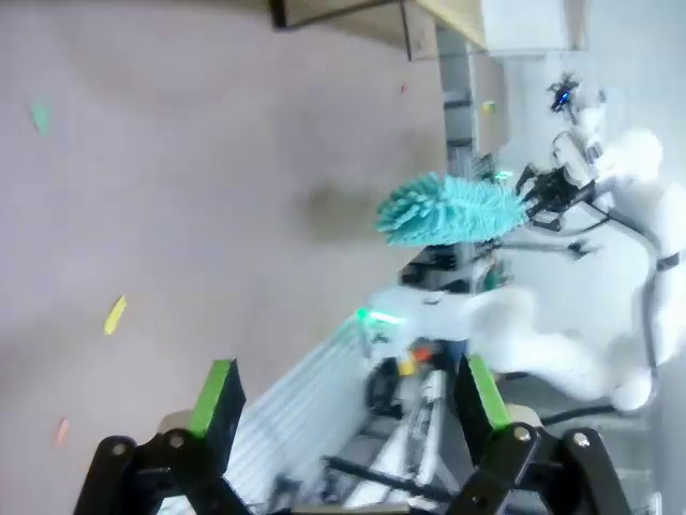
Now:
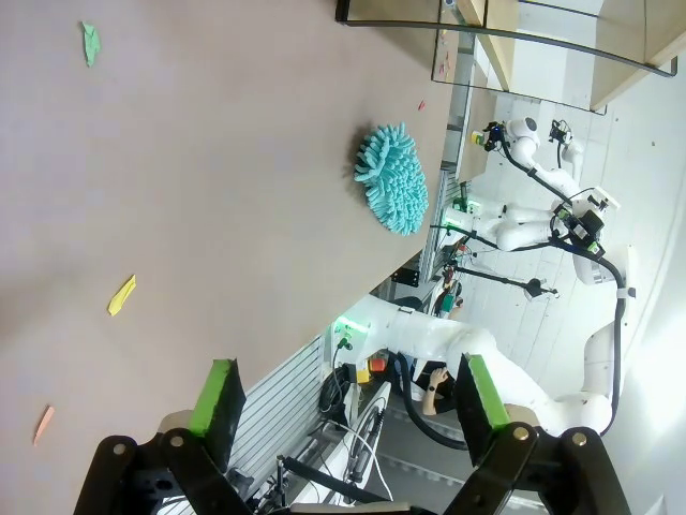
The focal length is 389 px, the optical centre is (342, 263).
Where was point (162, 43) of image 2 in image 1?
[104, 95]
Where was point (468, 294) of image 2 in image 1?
[515, 268]
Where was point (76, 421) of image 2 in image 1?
[91, 430]
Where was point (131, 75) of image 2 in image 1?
[83, 128]
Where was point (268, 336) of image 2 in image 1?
[274, 337]
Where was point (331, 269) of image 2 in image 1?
[333, 265]
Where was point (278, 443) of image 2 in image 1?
[328, 444]
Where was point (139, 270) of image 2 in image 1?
[128, 290]
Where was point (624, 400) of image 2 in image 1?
[684, 351]
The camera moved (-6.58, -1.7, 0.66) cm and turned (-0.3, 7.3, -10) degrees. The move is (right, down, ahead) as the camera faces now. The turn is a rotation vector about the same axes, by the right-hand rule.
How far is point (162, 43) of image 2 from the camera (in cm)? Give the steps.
Match in image 1: (104, 95)
Lens distortion: too large to triangulate
Depth ≈ 20.5 cm
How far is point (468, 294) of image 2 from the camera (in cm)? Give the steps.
Match in image 1: (515, 268)
Lens distortion: too large to triangulate
Depth ≈ 337.8 cm
